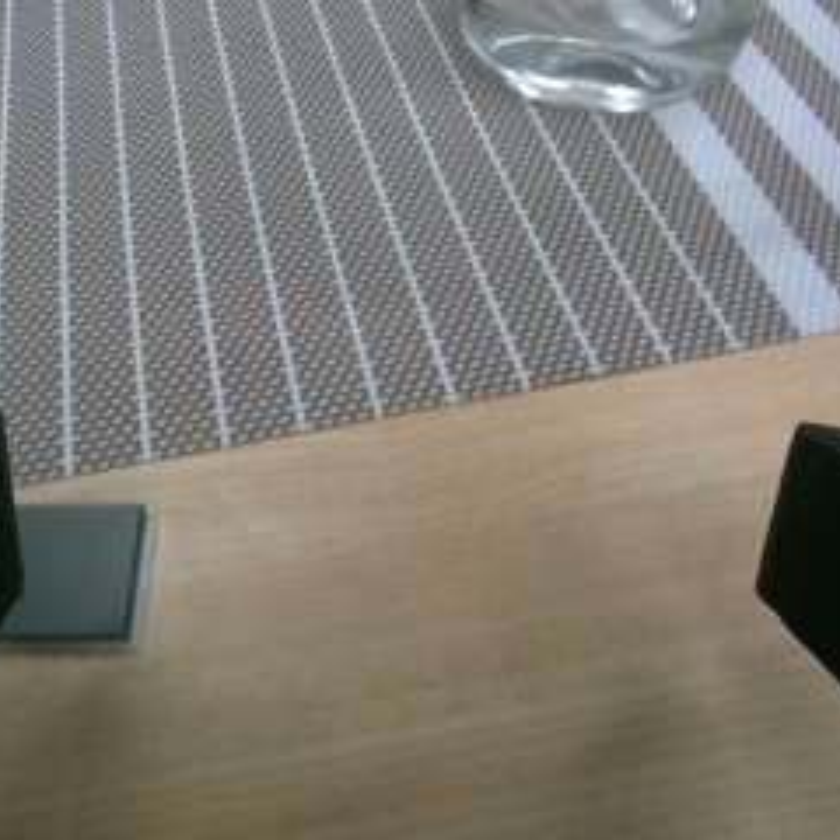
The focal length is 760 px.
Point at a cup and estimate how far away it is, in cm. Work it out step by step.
Pixel: (624, 57)
Edges: (481, 56), (733, 56)
Apparent size = 733 − 481 = 252 px
Real size ≈ 5.8 cm
Distance = focal length × real size / apparent size = 760 × 5.8 / 252 = 17.5 cm
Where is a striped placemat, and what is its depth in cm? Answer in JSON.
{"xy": [285, 236], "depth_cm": 15.0}
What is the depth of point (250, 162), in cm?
16.2
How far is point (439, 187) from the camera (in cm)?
15.6
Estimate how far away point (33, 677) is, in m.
0.107
